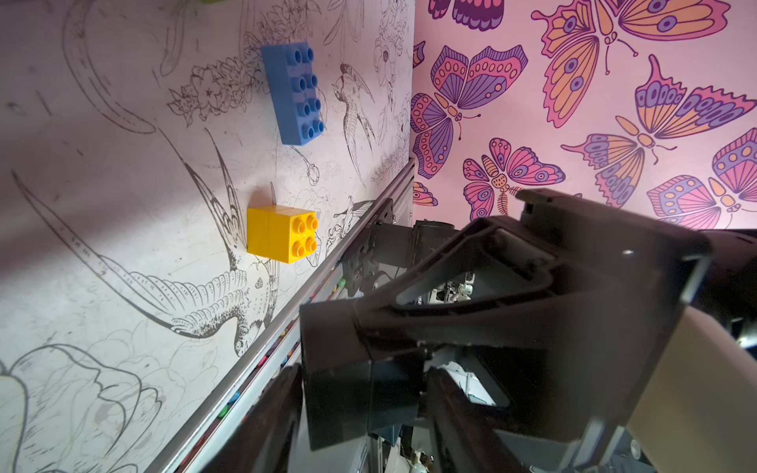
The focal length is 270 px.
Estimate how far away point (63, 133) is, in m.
0.102
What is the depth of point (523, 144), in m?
0.520
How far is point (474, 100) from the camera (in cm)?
51.6
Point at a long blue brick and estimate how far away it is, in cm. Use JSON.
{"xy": [293, 92], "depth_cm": 19.0}
